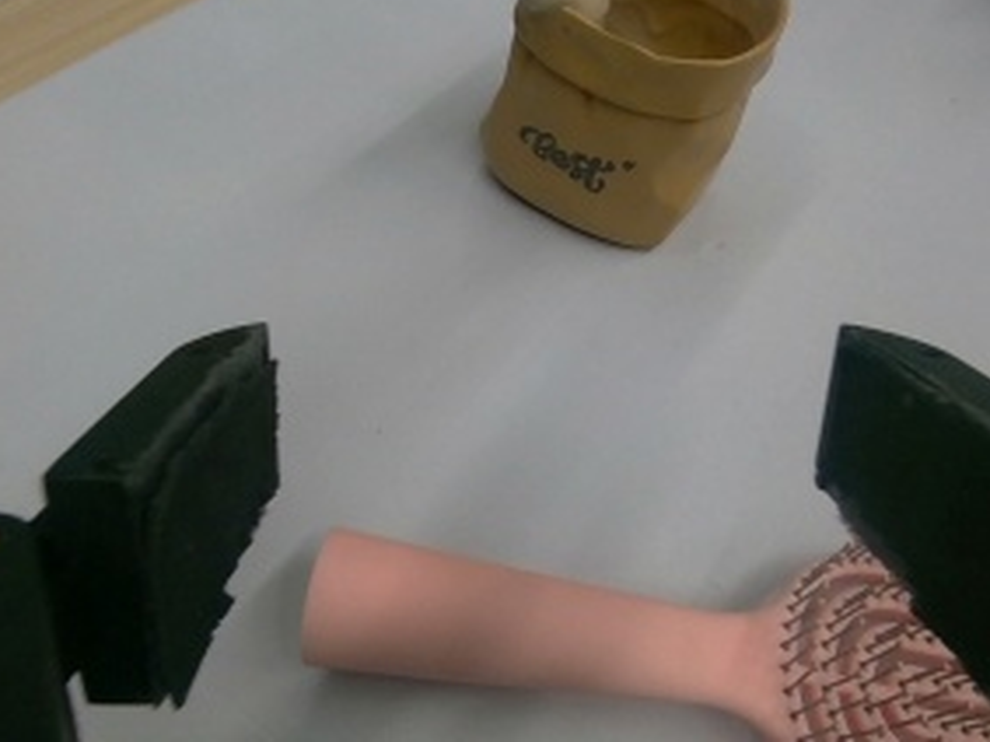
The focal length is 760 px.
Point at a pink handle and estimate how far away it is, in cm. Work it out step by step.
Location: (428, 614)
Edge pixels: (308, 594), (778, 672)
Size in pixels = sqrt((778 - 308)**2 + (672 - 594)**2) = 476 px
Physical size ~ 10.5 cm
Depth = focal length * physical size / size in pixels = 760 * 10.5 / 476 = 16.8 cm
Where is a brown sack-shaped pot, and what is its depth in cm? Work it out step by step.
Location: (620, 103)
Edge pixels: (516, 22), (732, 130)
Size in pixels = sqrt((732 - 516)**2 + (130 - 22)**2) = 241 px
Physical size ~ 7.2 cm
Depth = focal length * physical size / size in pixels = 760 * 7.2 / 241 = 22.7 cm
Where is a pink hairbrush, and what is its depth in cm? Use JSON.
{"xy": [823, 663], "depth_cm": 17.0}
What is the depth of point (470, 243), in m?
0.261
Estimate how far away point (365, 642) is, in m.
0.166
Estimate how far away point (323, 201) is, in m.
0.268
